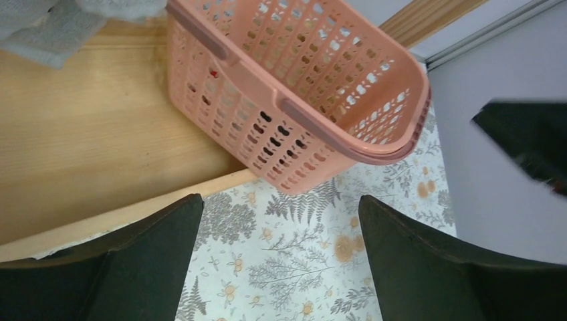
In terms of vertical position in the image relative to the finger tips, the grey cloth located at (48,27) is further up.
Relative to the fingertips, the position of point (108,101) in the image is higher.
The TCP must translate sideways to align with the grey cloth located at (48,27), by 17.6 cm left.
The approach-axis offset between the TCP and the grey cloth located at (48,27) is 13.4 cm.
